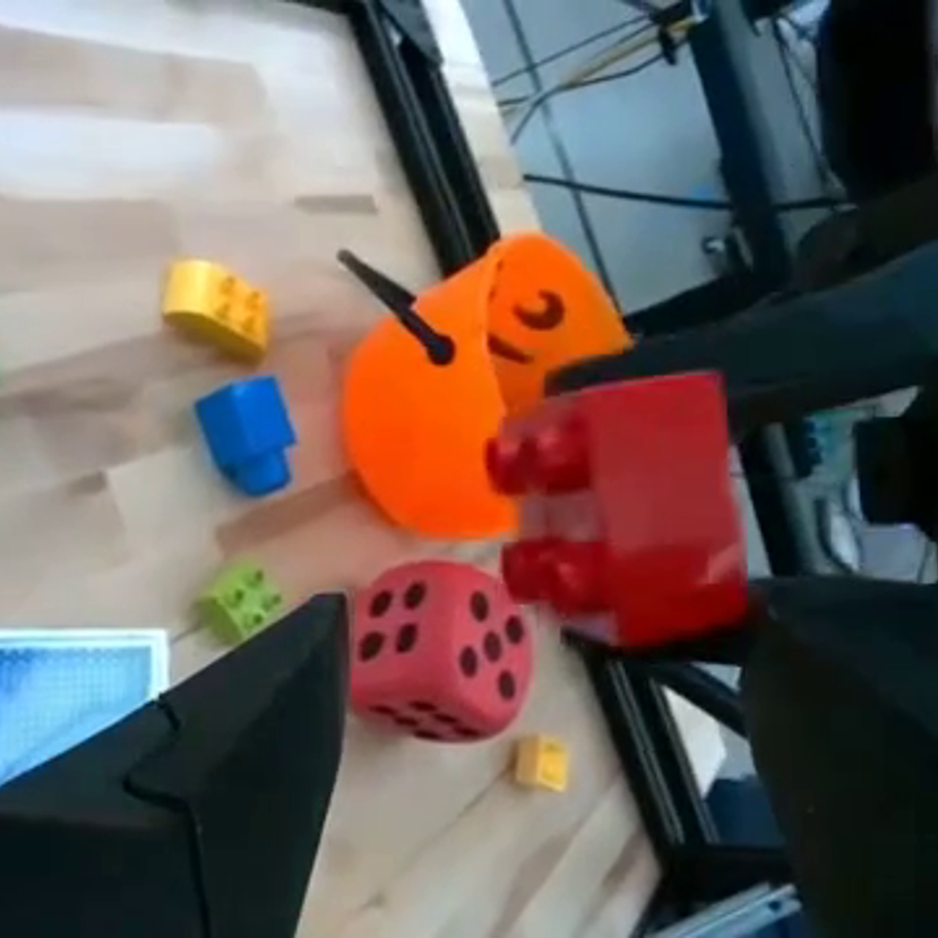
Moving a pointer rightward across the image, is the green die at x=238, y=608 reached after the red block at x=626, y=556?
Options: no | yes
no
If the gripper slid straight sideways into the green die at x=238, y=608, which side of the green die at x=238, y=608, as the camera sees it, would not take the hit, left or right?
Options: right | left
left
